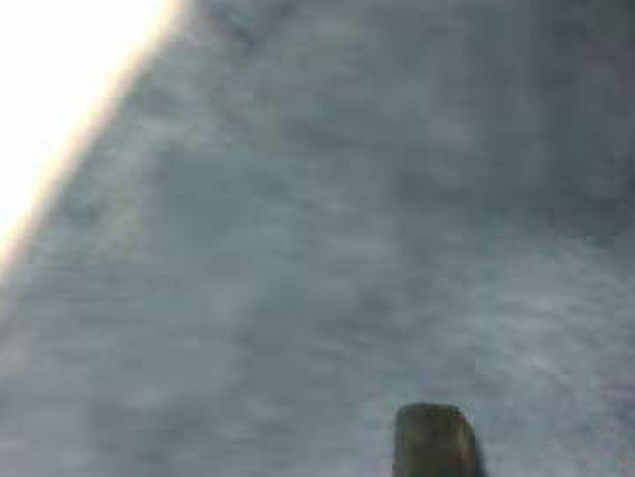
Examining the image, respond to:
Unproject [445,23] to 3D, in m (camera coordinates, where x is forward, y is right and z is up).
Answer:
(0.216, 0.026, 0.043)

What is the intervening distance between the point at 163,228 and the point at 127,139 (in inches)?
0.78

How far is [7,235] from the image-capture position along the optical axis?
219 mm

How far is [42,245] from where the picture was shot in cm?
21.8

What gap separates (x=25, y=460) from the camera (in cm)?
21.8

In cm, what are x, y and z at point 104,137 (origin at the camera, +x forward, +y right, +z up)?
(21.8, -4.4, 2.1)

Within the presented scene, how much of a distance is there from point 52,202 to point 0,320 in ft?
0.088

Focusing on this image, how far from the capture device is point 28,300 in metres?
0.218

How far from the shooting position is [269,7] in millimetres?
218

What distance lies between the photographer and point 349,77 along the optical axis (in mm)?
217

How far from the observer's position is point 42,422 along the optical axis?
217 mm

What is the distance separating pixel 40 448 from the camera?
0.217 metres

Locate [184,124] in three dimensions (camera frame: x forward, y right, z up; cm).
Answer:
(21.8, -2.7, 2.4)

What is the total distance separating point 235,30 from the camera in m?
0.218

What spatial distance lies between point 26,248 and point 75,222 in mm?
12
